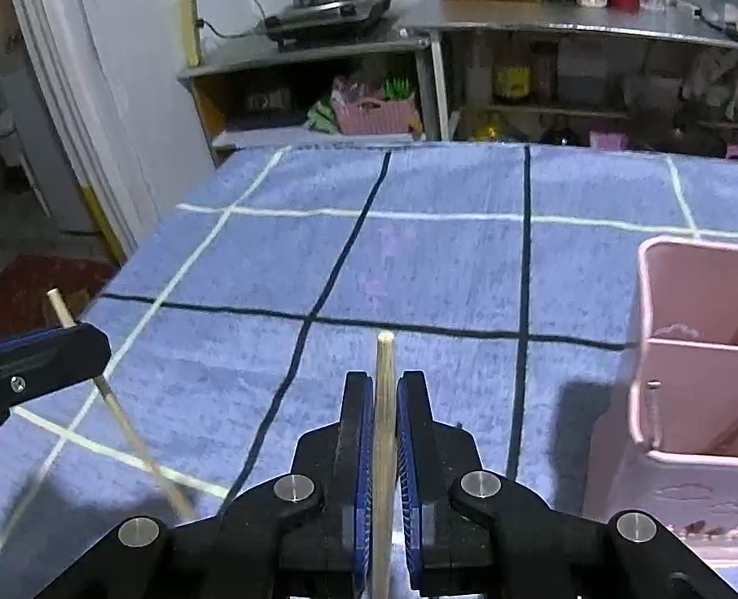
Is the surface at (53,185) less than 120 centimetres out from the lens? Return JSON.
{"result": false}
camera to the surface at (249,144) longer than camera to the surface at (699,252)? Return JSON.
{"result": true}
Who's closer to the camera, the surface at (692,115) or the surface at (402,265)? Return JSON.
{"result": "surface at (402,265)"}
Less than 20 centimetres from the camera: is that where the surface at (146,308) is? Return JSON.
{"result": false}
Looking at this photo, what's the depth of the surface at (603,426)? [cm] Return JSON.
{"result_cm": 27.1}
distance from the surface at (146,308) to the surface at (53,185)? [cm] Return JSON.
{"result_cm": 172.7}
